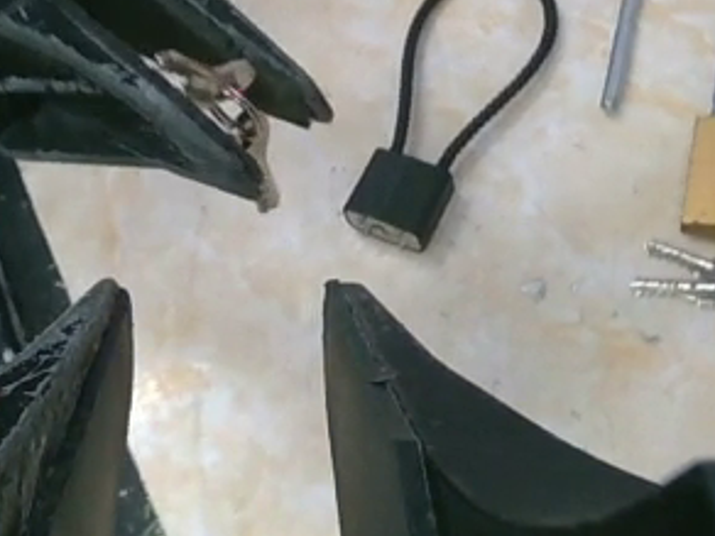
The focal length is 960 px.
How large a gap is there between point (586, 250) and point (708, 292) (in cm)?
4.4

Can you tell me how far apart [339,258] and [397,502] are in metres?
0.302

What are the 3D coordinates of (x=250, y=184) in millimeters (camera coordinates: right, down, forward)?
(-20, -15, 176)

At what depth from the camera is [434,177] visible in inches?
14.59

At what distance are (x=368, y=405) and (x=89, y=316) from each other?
4.3 cm

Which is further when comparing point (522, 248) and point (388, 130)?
point (388, 130)

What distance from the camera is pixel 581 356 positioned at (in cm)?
35.1

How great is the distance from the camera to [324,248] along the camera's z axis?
390 millimetres

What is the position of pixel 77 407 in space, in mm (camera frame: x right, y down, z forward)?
(-29, 14, 98)

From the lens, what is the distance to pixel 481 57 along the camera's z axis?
40.8 centimetres

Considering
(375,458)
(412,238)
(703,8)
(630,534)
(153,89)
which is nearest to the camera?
(630,534)

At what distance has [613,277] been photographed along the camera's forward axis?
359 mm

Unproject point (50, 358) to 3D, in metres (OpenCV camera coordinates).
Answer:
(-0.035, 0.010, 0.106)

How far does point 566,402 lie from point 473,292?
0.052m

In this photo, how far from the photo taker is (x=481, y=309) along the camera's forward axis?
1.200 ft

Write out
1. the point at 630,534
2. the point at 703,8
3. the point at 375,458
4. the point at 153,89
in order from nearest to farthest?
the point at 630,534 → the point at 375,458 → the point at 153,89 → the point at 703,8

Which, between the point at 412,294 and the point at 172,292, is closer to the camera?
the point at 412,294

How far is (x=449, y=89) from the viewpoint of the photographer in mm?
406

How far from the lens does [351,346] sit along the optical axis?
0.116 metres

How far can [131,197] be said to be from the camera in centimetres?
42.2

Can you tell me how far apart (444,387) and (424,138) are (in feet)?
1.000

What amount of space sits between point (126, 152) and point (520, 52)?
0.804 feet

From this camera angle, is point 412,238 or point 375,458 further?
point 412,238
